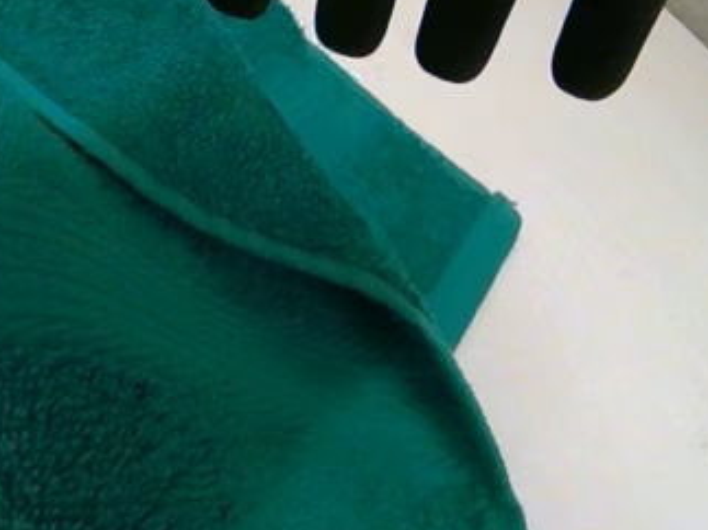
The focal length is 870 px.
Q: the depth at the point at x=645, y=211?
A. 414 millimetres
B. 202 millimetres
A: A.
Q: closer to camera: the point at x=314, y=513 or the point at x=343, y=158?
A. the point at x=343, y=158
B. the point at x=314, y=513
A: B.
Q: Can you measure the point at x=343, y=158 to the point at x=702, y=9?
A. 1594 millimetres
B. 460 millimetres
C. 856 millimetres
A: B.
